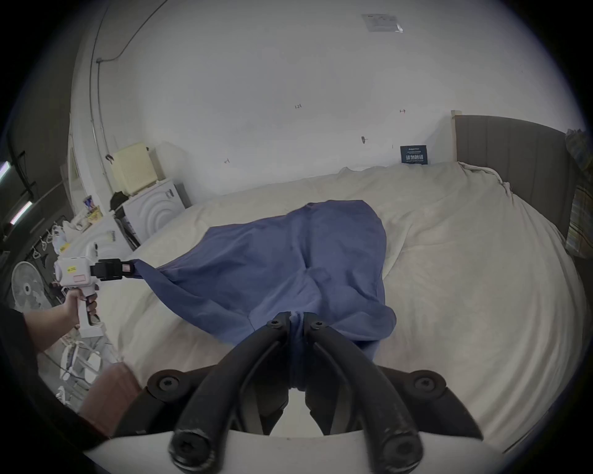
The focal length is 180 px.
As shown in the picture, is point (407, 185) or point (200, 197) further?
point (200, 197)

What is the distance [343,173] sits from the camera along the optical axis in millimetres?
897

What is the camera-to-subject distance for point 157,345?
249 mm

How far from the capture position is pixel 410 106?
68.2cm

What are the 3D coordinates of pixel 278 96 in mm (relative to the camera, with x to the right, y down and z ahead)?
(-114, -876, 863)

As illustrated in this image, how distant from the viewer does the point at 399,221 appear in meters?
0.378

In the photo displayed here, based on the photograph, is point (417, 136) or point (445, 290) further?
point (417, 136)

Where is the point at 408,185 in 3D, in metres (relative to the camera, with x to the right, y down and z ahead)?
(0.416, -0.190, 0.548)

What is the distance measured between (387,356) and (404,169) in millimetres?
894

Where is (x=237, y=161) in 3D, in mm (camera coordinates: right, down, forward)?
(-438, -565, 1193)

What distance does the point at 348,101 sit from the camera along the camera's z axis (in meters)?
0.787

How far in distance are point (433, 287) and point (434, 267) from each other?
0.047m

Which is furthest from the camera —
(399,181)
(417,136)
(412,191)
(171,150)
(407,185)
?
(171,150)

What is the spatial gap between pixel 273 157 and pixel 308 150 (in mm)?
243

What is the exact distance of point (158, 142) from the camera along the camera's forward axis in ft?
4.099

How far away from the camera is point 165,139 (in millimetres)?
1215

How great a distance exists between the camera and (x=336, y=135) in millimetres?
923

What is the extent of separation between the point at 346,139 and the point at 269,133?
1.620 feet

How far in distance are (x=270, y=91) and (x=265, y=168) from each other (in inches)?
21.36

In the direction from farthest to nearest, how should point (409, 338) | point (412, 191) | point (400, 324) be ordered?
point (412, 191), point (400, 324), point (409, 338)

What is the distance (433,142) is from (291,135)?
0.896 metres

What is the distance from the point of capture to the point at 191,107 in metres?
0.994
